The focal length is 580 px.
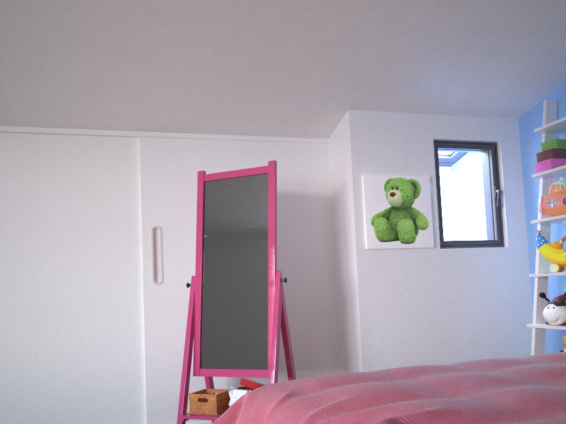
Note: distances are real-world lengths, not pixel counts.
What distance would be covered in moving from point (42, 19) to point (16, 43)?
216 millimetres

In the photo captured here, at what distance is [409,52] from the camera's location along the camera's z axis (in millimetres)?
3008

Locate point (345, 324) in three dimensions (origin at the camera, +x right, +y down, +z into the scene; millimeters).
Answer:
(383, 692, 3529)

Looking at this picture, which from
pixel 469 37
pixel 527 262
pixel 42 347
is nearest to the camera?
pixel 469 37

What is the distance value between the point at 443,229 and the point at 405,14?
4.71 feet

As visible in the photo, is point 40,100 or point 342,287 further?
point 342,287

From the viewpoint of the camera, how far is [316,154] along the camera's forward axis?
12.4ft

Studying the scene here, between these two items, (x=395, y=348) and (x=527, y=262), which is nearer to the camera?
(x=395, y=348)

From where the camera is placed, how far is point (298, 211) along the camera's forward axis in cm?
370

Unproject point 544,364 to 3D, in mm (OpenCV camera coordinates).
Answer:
(987, 577, 2133)

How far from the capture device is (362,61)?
3.04 m

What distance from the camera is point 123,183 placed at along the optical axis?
11.3 feet

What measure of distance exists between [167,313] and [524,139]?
2517 millimetres

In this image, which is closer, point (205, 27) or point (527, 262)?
point (205, 27)

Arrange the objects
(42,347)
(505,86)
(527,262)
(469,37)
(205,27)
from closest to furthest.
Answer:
(205,27) → (469,37) → (42,347) → (505,86) → (527,262)

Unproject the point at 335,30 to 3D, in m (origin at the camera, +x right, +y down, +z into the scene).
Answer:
(0.25, -0.85, 2.79)

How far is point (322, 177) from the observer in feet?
12.4

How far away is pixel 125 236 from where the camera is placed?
340cm

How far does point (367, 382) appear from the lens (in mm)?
1963

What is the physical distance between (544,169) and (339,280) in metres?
1.36

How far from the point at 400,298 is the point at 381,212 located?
1.72 ft

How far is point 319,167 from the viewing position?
378 cm

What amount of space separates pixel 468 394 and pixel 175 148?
94.5 inches
